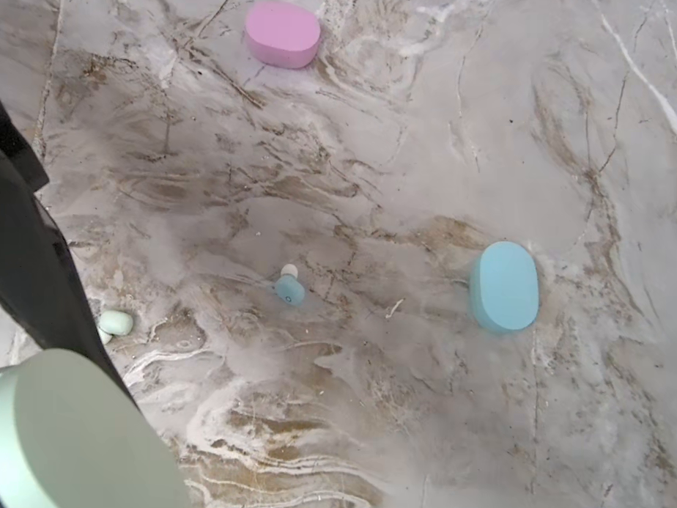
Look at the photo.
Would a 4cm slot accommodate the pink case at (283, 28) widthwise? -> no
